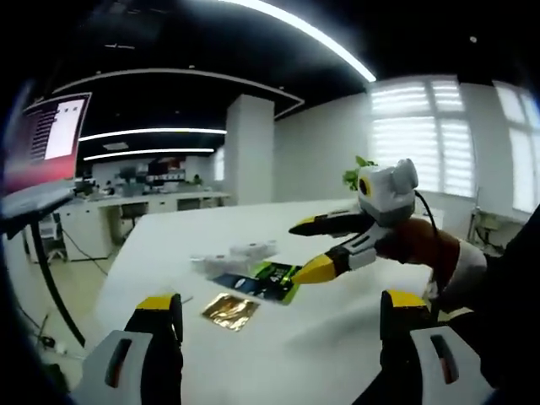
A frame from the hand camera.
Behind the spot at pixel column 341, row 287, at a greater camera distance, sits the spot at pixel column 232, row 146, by two hundred sixty-seven centimetres.
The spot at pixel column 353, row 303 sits twenty-two centimetres from the camera.
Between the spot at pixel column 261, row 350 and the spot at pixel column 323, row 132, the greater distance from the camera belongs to the spot at pixel column 323, row 132.
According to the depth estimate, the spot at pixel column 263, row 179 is three hundred nine centimetres from the camera.
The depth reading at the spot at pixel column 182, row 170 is four hundred eighty-six centimetres.
